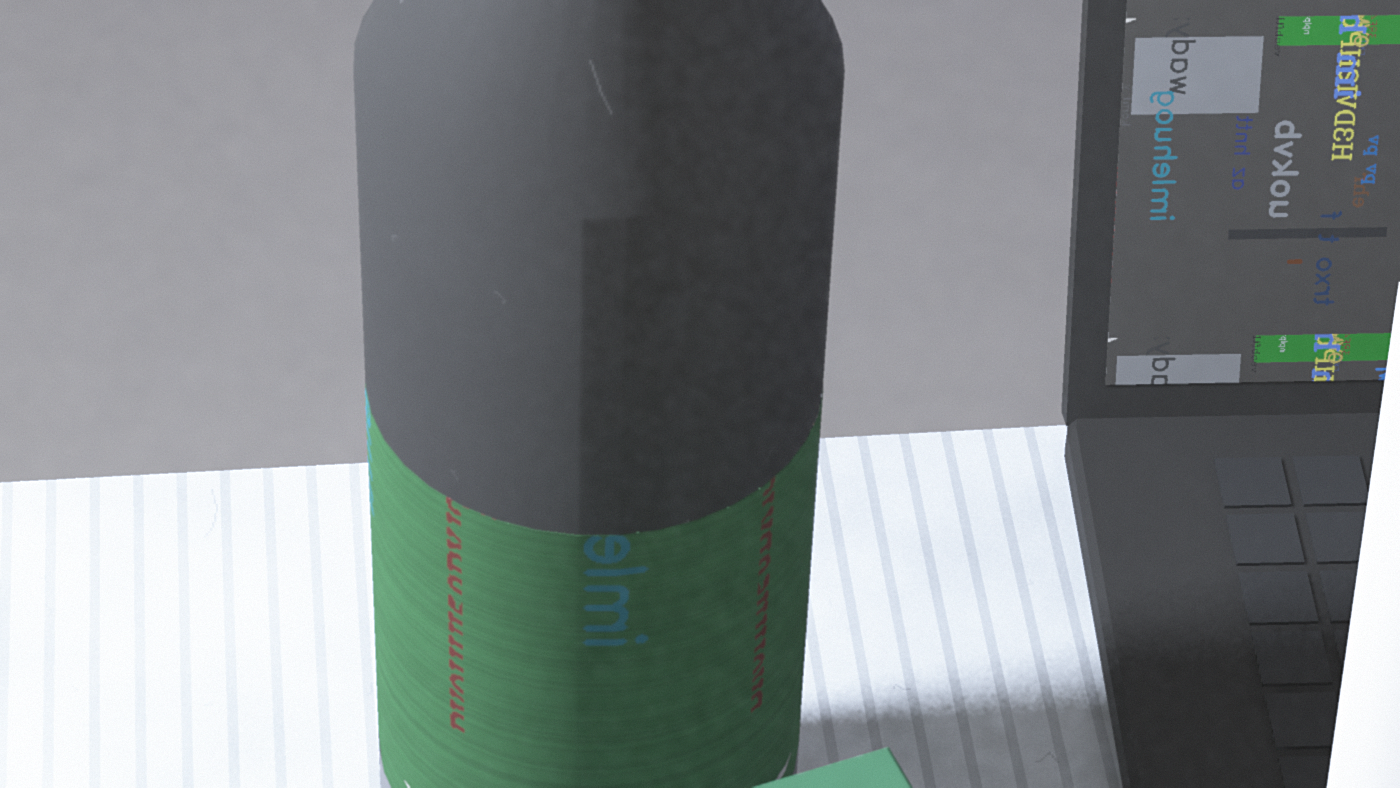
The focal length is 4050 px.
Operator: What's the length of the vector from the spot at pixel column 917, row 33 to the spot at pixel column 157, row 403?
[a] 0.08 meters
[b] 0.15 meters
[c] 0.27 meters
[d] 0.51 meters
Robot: [d]
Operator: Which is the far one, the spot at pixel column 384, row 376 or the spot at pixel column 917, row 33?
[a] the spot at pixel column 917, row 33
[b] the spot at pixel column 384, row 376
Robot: [a]
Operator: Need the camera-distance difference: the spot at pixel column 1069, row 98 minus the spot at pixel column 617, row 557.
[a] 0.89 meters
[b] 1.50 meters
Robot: [b]
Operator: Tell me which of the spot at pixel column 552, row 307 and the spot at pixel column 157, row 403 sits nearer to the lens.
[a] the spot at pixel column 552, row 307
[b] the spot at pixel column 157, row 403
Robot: [a]
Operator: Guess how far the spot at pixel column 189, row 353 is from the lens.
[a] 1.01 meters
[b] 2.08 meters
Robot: [b]
